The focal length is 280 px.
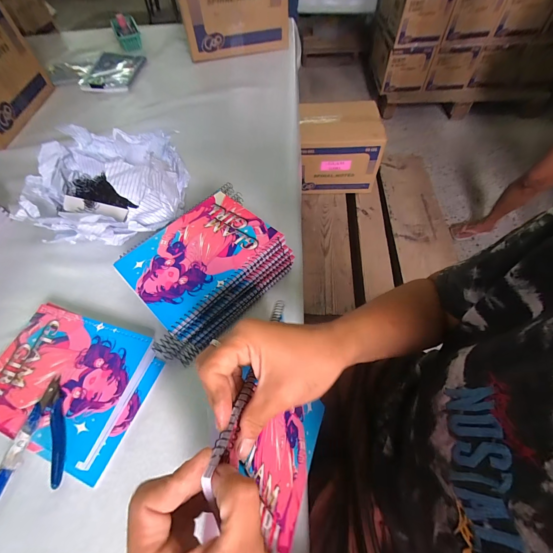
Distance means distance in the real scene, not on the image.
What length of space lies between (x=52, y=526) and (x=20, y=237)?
48.8 centimetres

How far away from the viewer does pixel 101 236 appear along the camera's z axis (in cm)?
45.4

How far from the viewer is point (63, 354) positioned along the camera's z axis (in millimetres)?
376

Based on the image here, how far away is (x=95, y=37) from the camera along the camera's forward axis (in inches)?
42.72

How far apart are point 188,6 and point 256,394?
3.720ft

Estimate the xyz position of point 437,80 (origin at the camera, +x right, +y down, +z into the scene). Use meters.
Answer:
(1.051, -1.289, 1.839)

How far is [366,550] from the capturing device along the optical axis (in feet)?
1.182

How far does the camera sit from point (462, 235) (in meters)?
1.440

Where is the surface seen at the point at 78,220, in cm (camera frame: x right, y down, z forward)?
(-31.5, -9.0, 43.6)

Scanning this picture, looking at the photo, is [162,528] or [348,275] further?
[348,275]

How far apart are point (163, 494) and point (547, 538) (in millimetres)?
212

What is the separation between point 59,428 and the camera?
12.84 inches

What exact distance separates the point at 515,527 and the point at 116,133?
2.378 ft

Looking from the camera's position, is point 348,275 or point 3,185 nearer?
point 3,185

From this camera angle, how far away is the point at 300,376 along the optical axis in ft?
0.655

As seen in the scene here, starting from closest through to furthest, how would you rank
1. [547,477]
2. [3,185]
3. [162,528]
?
[162,528], [547,477], [3,185]

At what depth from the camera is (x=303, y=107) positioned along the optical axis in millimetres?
1324

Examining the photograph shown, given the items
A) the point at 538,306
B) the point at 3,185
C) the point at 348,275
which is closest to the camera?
the point at 538,306

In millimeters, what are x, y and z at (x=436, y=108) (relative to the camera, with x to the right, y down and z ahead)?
(1110, -1172, 1962)

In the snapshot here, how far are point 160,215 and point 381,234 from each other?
3.505ft

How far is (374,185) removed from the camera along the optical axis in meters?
1.391

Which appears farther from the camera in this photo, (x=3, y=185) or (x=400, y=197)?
(x=400, y=197)

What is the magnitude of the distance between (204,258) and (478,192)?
5.901 feet
